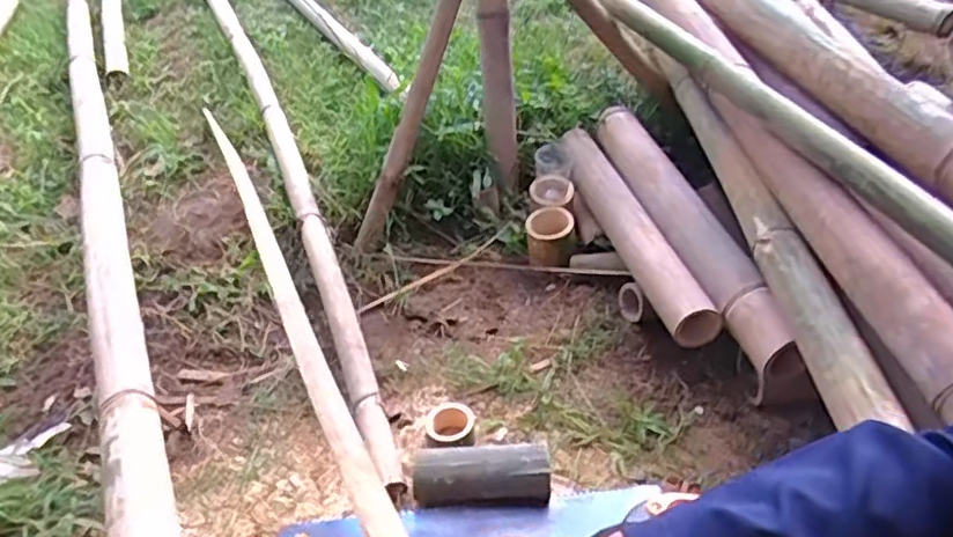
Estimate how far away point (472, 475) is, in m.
0.839
